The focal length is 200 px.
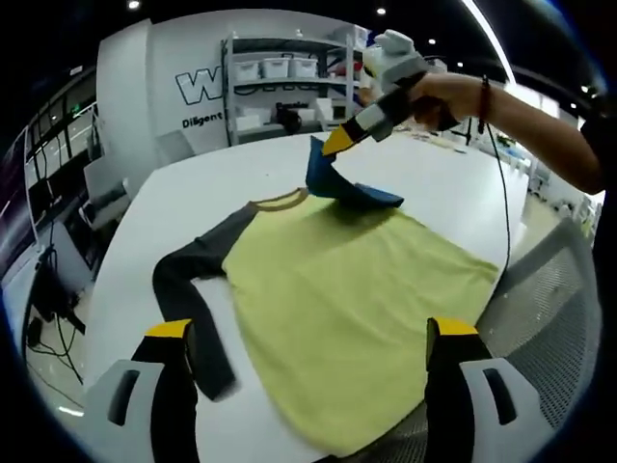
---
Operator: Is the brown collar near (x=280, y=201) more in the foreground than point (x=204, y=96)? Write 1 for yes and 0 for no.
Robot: 1
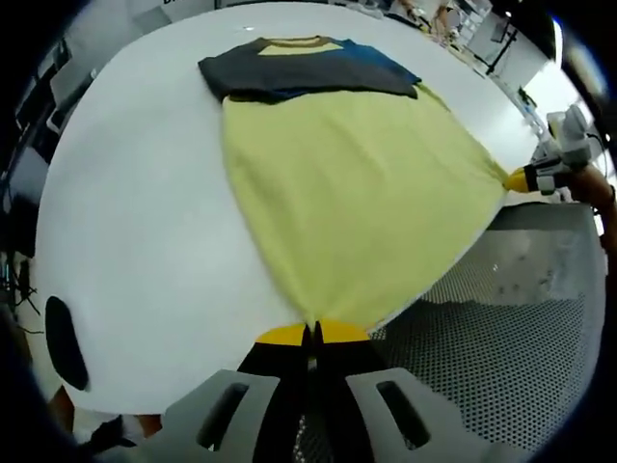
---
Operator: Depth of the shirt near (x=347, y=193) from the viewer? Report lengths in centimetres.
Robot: approx. 15.6 cm
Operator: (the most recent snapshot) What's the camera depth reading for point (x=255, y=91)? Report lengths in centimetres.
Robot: approx. 17.5 cm
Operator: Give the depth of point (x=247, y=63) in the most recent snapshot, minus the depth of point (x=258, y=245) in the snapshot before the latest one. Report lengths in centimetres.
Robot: -12.2 cm
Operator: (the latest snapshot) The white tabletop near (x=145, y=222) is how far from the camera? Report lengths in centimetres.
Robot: approx. 12.3 cm
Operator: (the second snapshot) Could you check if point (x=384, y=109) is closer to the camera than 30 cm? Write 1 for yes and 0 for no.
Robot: 1
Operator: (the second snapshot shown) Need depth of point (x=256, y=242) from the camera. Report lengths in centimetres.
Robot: approx. 13.4 cm
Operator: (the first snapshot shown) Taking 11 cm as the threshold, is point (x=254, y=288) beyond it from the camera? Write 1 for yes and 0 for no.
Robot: 1
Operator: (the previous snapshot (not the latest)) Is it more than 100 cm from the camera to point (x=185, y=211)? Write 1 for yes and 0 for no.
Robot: 0
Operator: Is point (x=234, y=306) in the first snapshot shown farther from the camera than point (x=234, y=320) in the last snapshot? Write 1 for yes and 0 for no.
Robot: 1
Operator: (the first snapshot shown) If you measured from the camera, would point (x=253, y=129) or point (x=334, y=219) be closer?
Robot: point (x=334, y=219)
